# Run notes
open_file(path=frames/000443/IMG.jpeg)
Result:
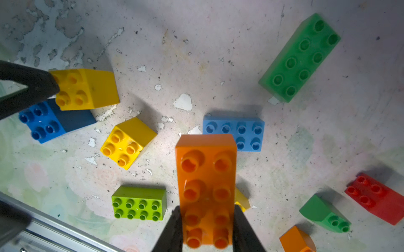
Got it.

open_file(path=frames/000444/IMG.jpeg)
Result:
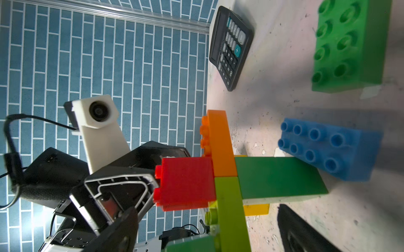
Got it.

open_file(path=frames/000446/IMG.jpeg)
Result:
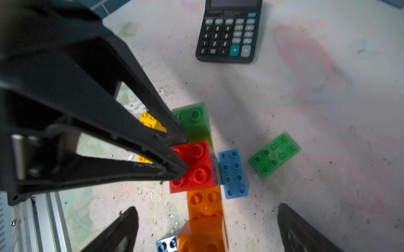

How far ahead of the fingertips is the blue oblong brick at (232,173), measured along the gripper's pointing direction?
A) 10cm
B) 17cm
A) 10cm
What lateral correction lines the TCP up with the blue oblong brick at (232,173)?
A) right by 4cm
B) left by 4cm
A) right by 4cm
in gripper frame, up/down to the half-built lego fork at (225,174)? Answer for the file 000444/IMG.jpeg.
Up by 1cm.
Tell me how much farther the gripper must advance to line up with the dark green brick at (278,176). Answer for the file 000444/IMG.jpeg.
3cm.
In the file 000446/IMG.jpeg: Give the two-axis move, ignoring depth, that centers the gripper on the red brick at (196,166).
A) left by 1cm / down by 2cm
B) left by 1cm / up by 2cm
B) left by 1cm / up by 2cm
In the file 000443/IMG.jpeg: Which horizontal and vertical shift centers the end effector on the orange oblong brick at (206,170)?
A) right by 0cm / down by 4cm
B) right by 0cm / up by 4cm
B) right by 0cm / up by 4cm
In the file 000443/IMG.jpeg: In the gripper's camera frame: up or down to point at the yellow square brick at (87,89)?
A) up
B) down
A) up
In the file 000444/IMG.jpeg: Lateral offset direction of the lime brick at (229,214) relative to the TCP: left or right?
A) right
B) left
A) right
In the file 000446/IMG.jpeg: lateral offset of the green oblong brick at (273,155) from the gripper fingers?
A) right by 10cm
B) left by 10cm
A) right by 10cm
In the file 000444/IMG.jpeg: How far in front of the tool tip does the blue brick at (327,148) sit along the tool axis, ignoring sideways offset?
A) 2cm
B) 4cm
A) 2cm
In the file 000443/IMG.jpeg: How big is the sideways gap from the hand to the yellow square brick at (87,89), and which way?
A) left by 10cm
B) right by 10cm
A) left by 10cm
